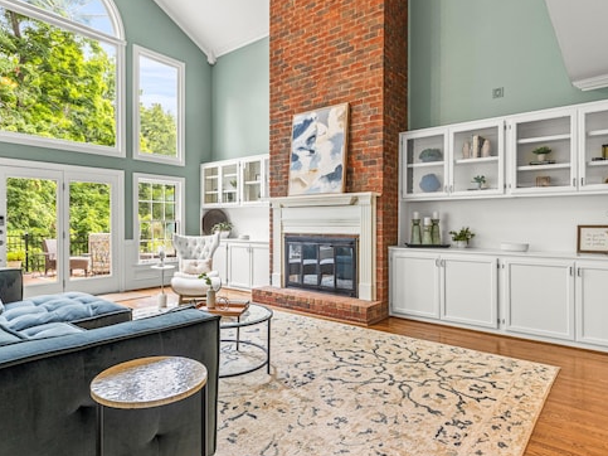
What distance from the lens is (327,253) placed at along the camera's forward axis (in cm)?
530

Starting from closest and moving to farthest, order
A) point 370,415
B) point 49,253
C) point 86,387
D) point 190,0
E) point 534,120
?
point 86,387, point 370,415, point 534,120, point 49,253, point 190,0

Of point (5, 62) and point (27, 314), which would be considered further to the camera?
point (5, 62)

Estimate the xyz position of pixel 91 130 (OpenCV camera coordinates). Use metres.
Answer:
(-3.25, -1.49, 5.96)

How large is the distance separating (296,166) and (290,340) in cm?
245

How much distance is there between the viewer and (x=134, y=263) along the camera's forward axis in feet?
21.1

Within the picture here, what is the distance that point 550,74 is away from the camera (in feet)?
14.5

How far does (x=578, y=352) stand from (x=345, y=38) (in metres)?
4.13

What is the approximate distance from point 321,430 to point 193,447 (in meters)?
0.79

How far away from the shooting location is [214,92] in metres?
7.60

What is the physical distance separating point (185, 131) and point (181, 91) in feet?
2.36

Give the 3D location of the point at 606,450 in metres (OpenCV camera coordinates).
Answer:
(1.53, 1.13, 2.27)

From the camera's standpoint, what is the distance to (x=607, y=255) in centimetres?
399

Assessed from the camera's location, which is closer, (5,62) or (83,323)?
(83,323)

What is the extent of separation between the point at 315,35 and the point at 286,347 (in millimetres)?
3988

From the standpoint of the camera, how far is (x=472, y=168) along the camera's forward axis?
4.85 metres

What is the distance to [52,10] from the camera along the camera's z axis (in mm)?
5461

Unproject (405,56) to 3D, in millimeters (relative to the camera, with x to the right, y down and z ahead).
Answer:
(1293, -2205, 5312)

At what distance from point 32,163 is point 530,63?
6.18 meters

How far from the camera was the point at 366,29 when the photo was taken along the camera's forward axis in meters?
4.91

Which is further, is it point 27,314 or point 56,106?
point 56,106

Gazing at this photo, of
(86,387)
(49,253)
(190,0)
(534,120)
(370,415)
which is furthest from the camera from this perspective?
(190,0)

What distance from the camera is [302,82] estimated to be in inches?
219
